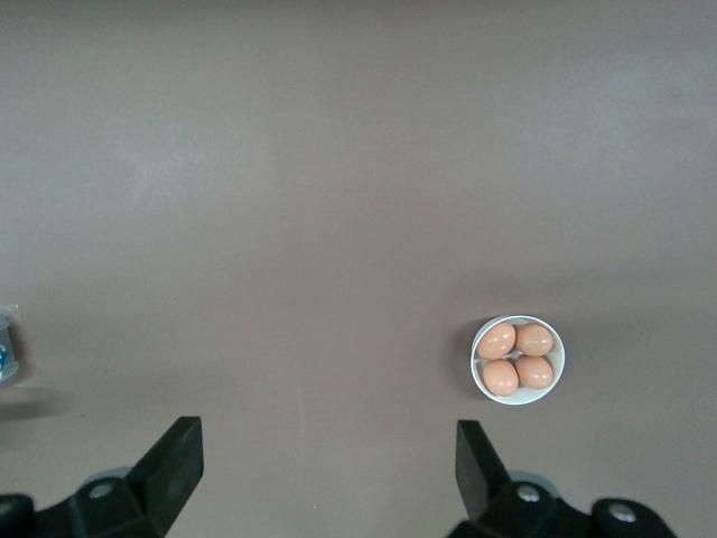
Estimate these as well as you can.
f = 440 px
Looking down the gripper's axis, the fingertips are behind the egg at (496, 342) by 37.1 cm.
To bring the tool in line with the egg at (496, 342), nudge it right.
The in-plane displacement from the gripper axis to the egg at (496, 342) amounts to 18.4 cm right and 7.3 cm down.
